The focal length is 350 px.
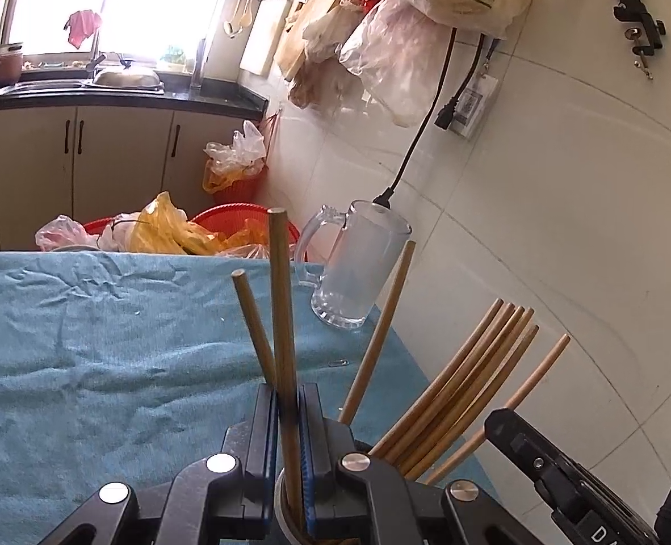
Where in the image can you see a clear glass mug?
(356,265)

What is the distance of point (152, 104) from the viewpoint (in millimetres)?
1015

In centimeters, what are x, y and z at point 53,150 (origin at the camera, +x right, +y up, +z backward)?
(-98.8, 47.8, -89.8)

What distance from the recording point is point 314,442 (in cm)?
8.3

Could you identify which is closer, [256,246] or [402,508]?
[402,508]

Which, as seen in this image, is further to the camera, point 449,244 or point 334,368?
point 449,244

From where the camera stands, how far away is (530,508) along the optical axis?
1.203ft

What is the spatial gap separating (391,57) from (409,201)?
0.271 m

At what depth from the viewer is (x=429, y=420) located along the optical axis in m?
0.183

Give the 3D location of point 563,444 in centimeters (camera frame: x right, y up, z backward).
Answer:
(31.7, -21.6, -35.4)

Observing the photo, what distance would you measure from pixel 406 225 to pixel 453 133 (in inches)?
9.58

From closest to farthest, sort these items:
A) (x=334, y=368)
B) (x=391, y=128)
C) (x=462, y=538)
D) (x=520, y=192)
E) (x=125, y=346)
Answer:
(x=462, y=538) < (x=125, y=346) < (x=334, y=368) < (x=520, y=192) < (x=391, y=128)

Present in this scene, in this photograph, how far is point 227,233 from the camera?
2.822 feet

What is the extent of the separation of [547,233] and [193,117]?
3.886 feet

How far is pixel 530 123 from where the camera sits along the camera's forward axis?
1.378 feet

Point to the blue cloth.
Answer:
(36, 368)

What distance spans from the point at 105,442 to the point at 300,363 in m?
0.218

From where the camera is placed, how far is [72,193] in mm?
1030

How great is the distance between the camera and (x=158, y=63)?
1.344 m
